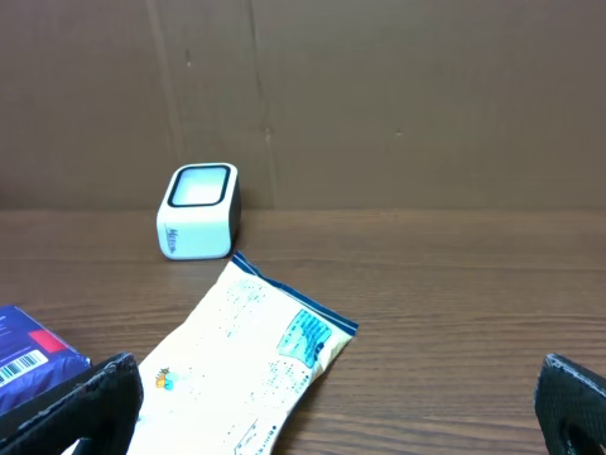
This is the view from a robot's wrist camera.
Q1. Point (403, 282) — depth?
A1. 17.3 inches

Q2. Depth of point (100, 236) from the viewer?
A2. 24.1 inches

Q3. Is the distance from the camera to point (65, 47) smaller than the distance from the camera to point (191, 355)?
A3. no

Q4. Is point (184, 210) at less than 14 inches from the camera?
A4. no

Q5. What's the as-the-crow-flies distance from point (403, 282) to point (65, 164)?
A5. 23.0 inches

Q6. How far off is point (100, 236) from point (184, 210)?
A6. 7.2 inches

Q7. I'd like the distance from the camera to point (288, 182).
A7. 25.0 inches

